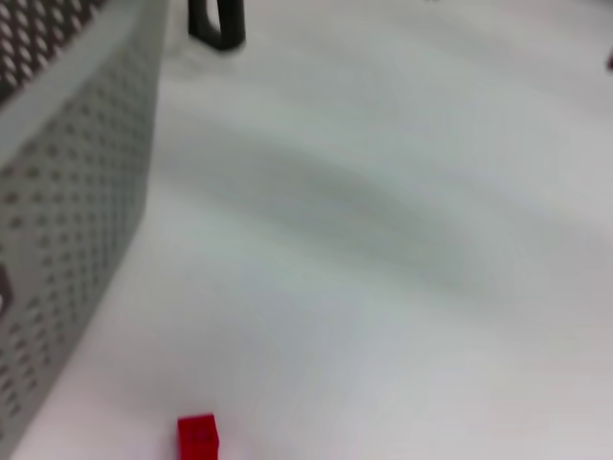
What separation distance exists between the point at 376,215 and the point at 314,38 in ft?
0.642

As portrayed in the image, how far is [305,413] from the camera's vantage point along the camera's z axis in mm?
270

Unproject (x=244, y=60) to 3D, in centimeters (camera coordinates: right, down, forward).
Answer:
(-4.2, -13.1, 44.3)

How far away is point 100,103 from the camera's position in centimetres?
19.2

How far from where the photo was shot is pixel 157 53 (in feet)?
0.782

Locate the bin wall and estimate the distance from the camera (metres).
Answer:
(67, 193), 0.189 metres

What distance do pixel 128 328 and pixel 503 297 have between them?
8.35 inches

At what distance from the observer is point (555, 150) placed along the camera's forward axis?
0.458m

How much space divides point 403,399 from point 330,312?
5.7cm

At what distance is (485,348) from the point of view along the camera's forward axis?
0.319 m

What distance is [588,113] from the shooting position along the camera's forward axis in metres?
0.508

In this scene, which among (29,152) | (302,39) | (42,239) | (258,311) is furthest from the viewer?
(302,39)

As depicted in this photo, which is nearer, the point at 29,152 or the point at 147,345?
the point at 29,152

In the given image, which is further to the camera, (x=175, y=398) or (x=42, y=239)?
(x=175, y=398)

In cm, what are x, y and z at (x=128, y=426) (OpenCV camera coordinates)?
(-7.2, 8.1, 24.8)

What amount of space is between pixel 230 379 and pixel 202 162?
145 millimetres

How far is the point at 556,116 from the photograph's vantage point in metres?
0.492

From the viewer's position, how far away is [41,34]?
29.5 cm
